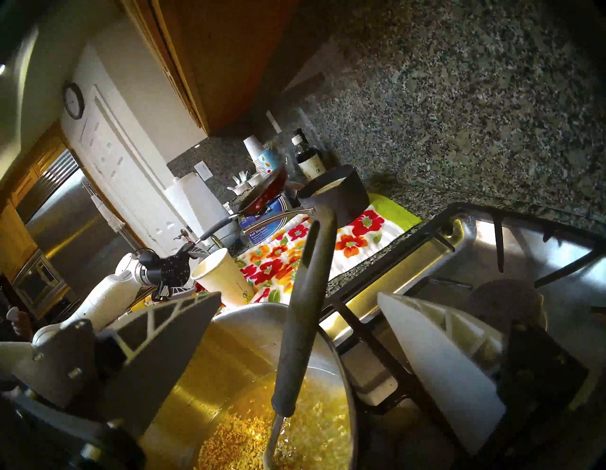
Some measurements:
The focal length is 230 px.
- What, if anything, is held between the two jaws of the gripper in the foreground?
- Nothing appears to be gripped.
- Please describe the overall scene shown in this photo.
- The photo shows a kitchen, seen at a tilt, with a metal pot containing yellowish food and a dark-handled utensil beside a gas stove. A colourful cloth, a dark pan, a cup and a bottle are on the counter, which has a speckled stone backsplash behind it. Another robotic arm, a white door and a wall clock are visible in the background.
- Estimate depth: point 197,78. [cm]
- 51.2 cm
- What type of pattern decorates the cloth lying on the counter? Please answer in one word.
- Floral
